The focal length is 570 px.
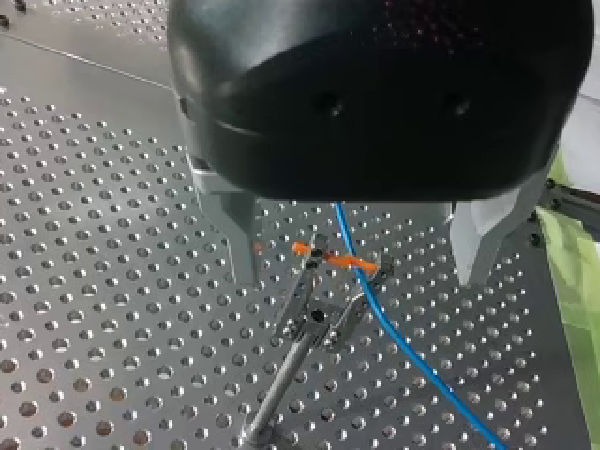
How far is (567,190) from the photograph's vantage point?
0.58 m

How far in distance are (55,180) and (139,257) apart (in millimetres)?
86

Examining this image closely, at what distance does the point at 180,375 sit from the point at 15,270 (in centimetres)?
12.0

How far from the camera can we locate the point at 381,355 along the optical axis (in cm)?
38.2

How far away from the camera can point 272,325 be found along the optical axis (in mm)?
375

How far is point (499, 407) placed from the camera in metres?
0.39

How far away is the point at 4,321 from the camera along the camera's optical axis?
0.33 meters

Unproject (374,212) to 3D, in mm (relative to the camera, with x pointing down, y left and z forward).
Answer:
(-10, -62, 475)

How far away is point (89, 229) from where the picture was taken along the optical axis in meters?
0.39

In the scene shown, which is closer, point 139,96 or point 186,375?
point 186,375

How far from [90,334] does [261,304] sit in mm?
107

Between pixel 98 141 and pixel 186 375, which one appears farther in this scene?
pixel 98 141

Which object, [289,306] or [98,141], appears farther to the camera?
[98,141]

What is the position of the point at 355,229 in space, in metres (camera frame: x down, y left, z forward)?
(0.004, -0.044, 0.456)

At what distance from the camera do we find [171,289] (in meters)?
0.37

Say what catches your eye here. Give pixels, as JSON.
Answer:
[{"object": "blue cable", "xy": [389, 323]}, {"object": "orange-tabbed fork clip", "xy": [332, 259]}]

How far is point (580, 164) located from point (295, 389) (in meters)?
0.44

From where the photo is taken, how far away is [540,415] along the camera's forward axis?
38.5 cm
